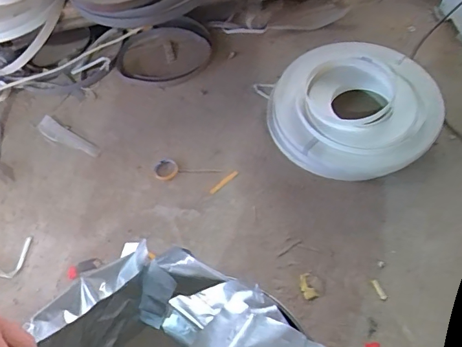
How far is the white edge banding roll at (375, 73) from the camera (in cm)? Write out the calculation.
Edges: (267, 111), (445, 111)
Physical size ≈ 44.0 cm
Apparent size = 445 - 267 = 178 px
Focal length ≈ 430 px
Depth = focal length × physical size / apparent size = 430 × 44.0 / 178 = 106.3 cm
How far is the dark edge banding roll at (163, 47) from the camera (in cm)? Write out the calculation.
Edges: (116, 71), (210, 39)
Physical size ≈ 27.9 cm
Apparent size = √((210 - 116)² + (71 - 39)²) = 99 px
Depth = focal length × physical size / apparent size = 430 × 27.9 / 99 = 121.2 cm
